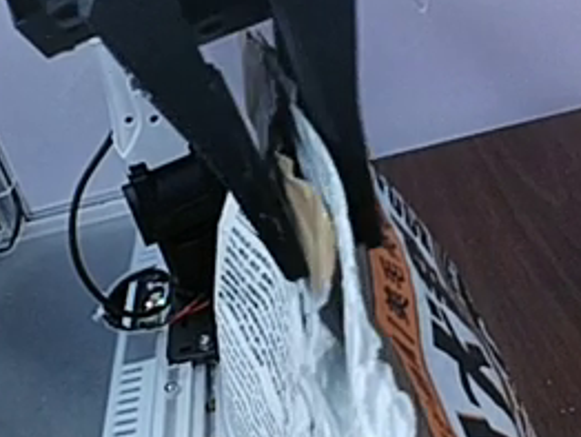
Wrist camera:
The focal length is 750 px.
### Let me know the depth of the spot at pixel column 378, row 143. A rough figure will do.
0.83 m

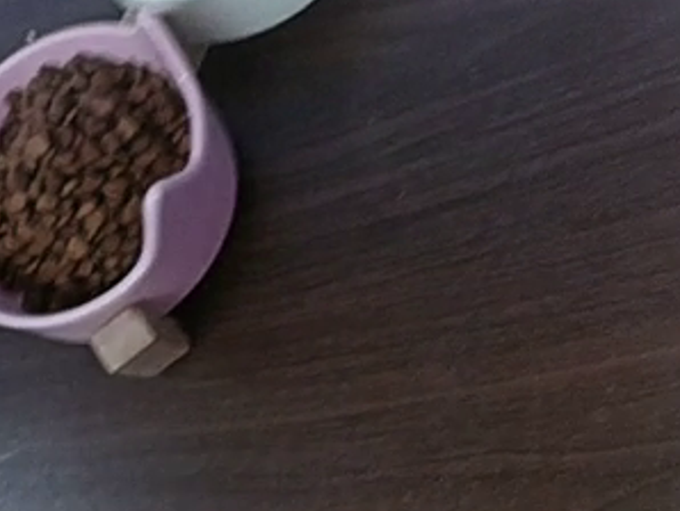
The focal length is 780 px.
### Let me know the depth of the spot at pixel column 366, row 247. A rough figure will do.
0.30 m

